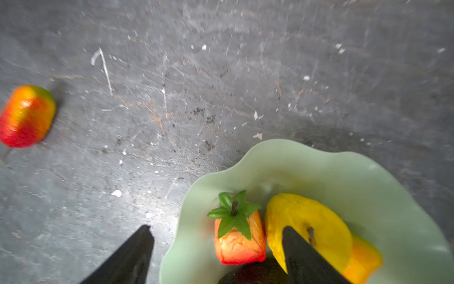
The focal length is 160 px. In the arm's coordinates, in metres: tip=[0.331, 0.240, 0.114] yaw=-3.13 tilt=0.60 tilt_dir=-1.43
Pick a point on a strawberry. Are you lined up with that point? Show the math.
Strawberry: pixel (237, 240)
Spot straight below the gripper: (228, 209)
Offset right in the image ≈ 0.009 m
Offset up in the image ≈ -0.022 m
Image right, in the arm's axes = (cos(yaw), sin(yaw)) = (cos(-3.13), sin(-3.13)) = (-1.000, -0.012)
Image up, in the arm's axes = (-sin(yaw), cos(yaw)) = (0.012, -1.000)
Move = offset right × image right + offset up × image up = 0.009 × (-1.000, -0.012) + (-0.022) × (0.012, -1.000) = (-0.009, 0.022) m
Goal = tip + move = (0.331, 0.240) + (-0.009, 0.022) = (0.322, 0.262) m
Length of the move = √((-0.009)² + 0.022²) = 0.024 m
Lined up (within 0.02 m)? 0.024 ≥ 0.02, so no
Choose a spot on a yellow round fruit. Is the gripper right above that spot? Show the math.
Yellow round fruit: pixel (306, 215)
Spot straight below the gripper: (228, 209)
Offset right in the image ≈ 0.064 m
Offset up in the image ≈ 0.000 m
Image right, in the arm's axes = (cos(yaw), sin(yaw)) = (cos(-3.13), sin(-3.13)) = (-1.000, -0.012)
Image up, in the arm's axes = (-sin(yaw), cos(yaw)) = (0.012, -1.000)
Move = offset right × image right + offset up × image up = 0.064 × (-1.000, -0.012) + 0.000 × (0.012, -1.000) = (-0.064, -0.001) m
Goal = tip + move = (0.331, 0.240) + (-0.064, -0.001) = (0.267, 0.239) m
Length of the move = √((-0.064)² + (-0.001)²) = 0.064 m
Lined up (within 0.02 m)? 0.064 ≥ 0.02, so no
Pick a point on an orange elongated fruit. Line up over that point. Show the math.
Orange elongated fruit: pixel (363, 260)
Spot straight below the gripper: (228, 209)
Offset right in the image ≈ 0.110 m
Offset up in the image ≈ -0.032 m
Image right, in the arm's axes = (cos(yaw), sin(yaw)) = (cos(-3.13), sin(-3.13)) = (-1.000, -0.012)
Image up, in the arm's axes = (-sin(yaw), cos(yaw)) = (0.012, -1.000)
Move = offset right × image right + offset up × image up = 0.110 × (-1.000, -0.012) + (-0.032) × (0.012, -1.000) = (-0.110, 0.031) m
Goal = tip + move = (0.331, 0.240) + (-0.110, 0.031) = (0.221, 0.271) m
Length of the move = √((-0.110)² + 0.031²) = 0.114 m
Lined up already (within 0.02 m)? 0.114 ≥ 0.02, so no
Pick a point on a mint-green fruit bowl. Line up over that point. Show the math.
Mint-green fruit bowl: pixel (368, 176)
Spot straight below the gripper: (228, 209)
Offset right in the image ≈ 0.114 m
Offset up in the image ≈ 0.030 m
Image right, in the arm's axes = (cos(yaw), sin(yaw)) = (cos(-3.13), sin(-3.13)) = (-1.000, -0.012)
Image up, in the arm's axes = (-sin(yaw), cos(yaw)) = (0.012, -1.000)
Move = offset right × image right + offset up × image up = 0.114 × (-1.000, -0.012) + 0.030 × (0.012, -1.000) = (-0.114, -0.031) m
Goal = tip + move = (0.331, 0.240) + (-0.114, -0.031) = (0.217, 0.209) m
Length of the move = √((-0.114)² + (-0.031)²) = 0.118 m
Lined up already (within 0.02 m)? 0.118 ≥ 0.02, so no
